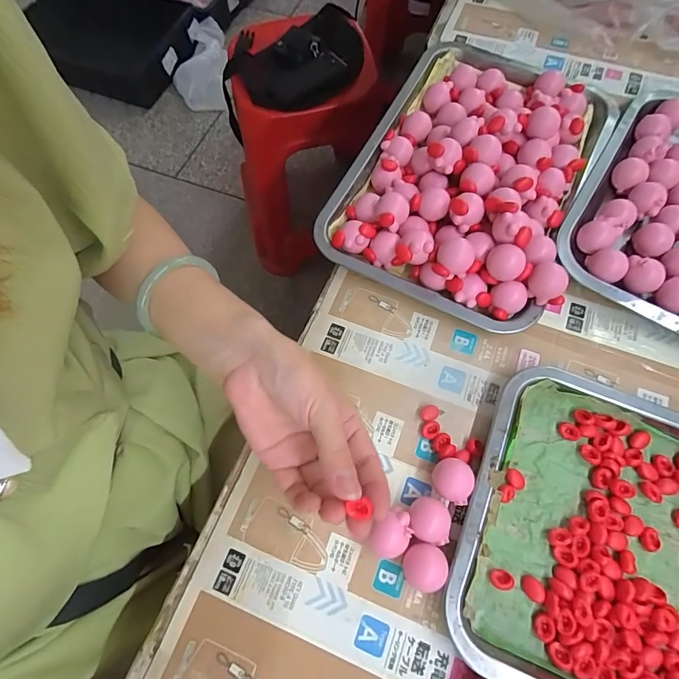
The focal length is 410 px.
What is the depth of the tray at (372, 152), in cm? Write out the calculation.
Edges: (510, 59), (417, 300)
Actual size: about 24.4 cm
Size in the image = sqrt((510 - 417)^2 + (300 - 59)^2) = 258 px
Depth = focal length * actual size / size in the image = 410 * 24.4 / 258 = 38.8 cm
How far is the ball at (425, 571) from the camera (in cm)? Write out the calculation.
Edges: (425, 543), (425, 593)
Actual size: about 3.4 cm
Size in the image = 593 - 543 = 50 px
Depth = focal length * actual size / size in the image = 410 * 3.4 / 50 = 27.9 cm
